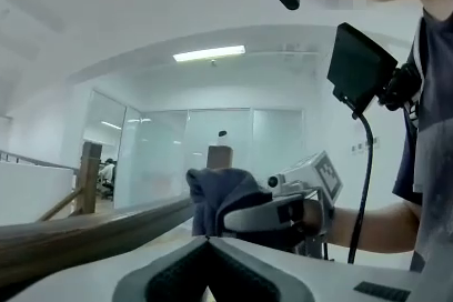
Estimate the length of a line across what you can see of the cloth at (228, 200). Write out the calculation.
Actual size ≈ 9.1 cm
Opposite edges: (193, 203), (272, 197)
Size in pixels = √((272 - 193)² + (203 - 197)²) = 79 px
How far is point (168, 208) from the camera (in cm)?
39.5
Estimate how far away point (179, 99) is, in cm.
339.9
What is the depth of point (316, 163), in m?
0.195
